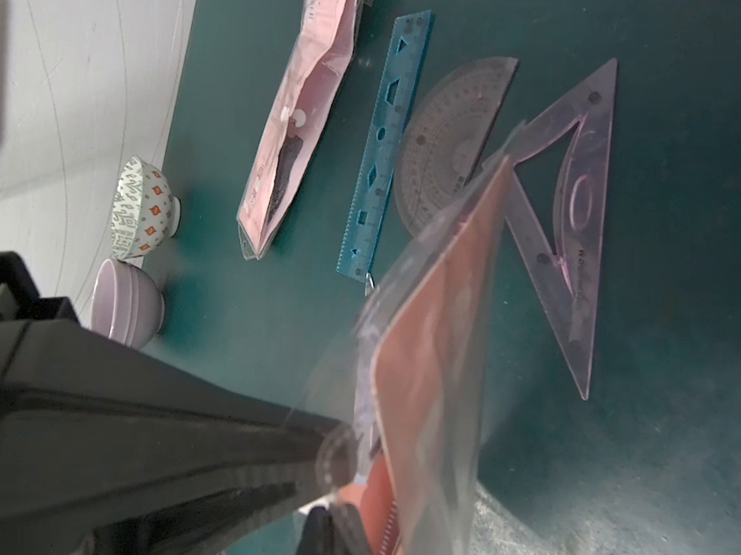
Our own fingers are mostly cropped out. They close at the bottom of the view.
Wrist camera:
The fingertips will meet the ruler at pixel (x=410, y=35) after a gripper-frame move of 0.055 m right, 0.094 m up and 0.257 m forward.
